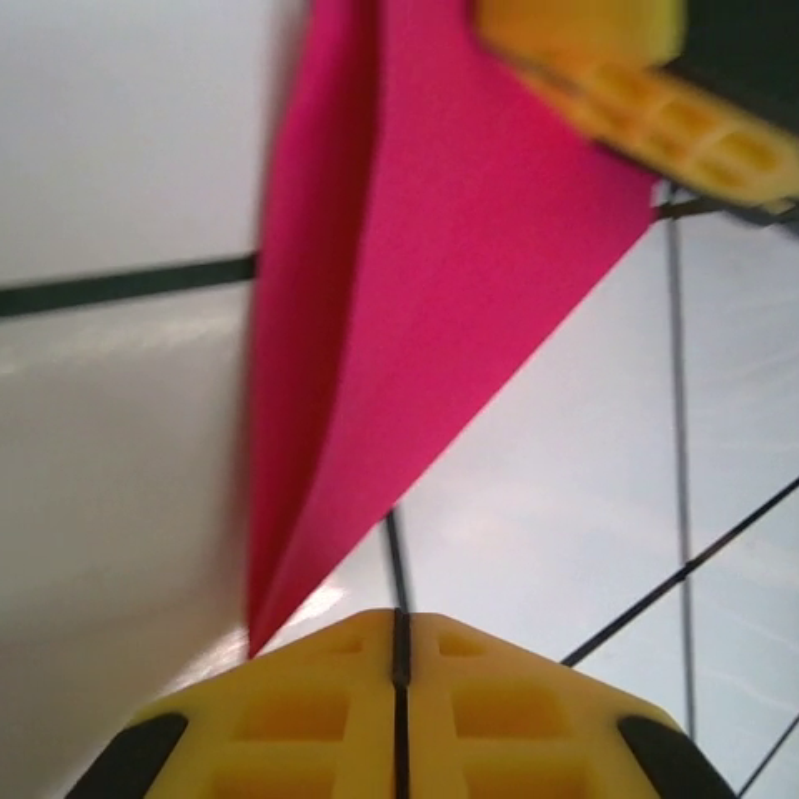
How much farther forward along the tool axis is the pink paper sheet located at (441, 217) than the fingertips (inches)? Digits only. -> 1.9
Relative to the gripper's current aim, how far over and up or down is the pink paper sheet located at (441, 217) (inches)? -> 0.3 right, 2.0 up
